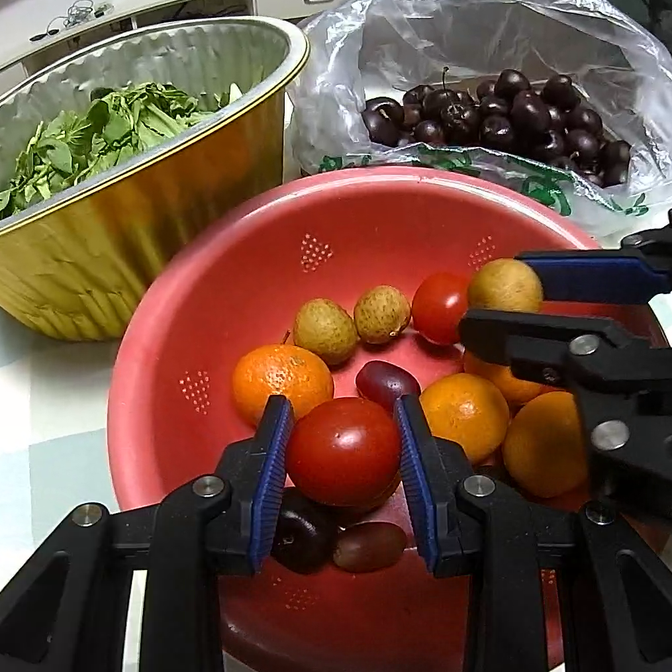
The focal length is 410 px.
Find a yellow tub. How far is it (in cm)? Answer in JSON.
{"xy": [73, 264], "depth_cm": 13.2}
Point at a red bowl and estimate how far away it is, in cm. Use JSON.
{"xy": [378, 640], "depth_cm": 8.5}
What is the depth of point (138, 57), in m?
0.248
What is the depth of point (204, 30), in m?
0.233
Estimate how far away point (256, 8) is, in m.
1.337
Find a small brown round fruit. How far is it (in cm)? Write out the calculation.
Position in the image: (381, 312)
Endpoints: (357, 328), (407, 299)
Size in the image = sqrt((407 - 357)**2 + (328 - 299)**2) = 58 px
Real size ~ 2.5 cm
Distance = focal length * real size / size in the image = 410 * 2.5 / 58 = 17.7 cm
